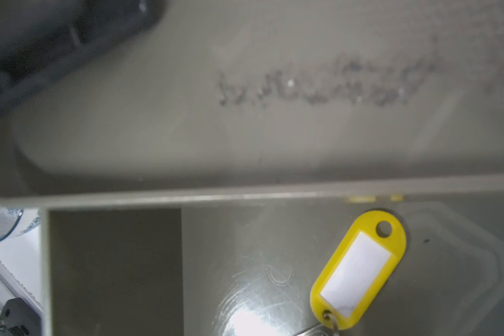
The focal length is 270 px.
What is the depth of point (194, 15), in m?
0.062
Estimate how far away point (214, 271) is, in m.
0.128
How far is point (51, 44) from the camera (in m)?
0.057
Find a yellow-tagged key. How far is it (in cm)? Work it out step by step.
Position in the image: (368, 254)
Edges: (323, 323), (393, 215)
Size in pixels = sqrt((393 - 323)^2 + (323 - 215)^2) = 129 px
Real size: about 5.1 cm
Distance = focal length * real size / size in pixels = 270 * 5.1 / 129 = 10.7 cm
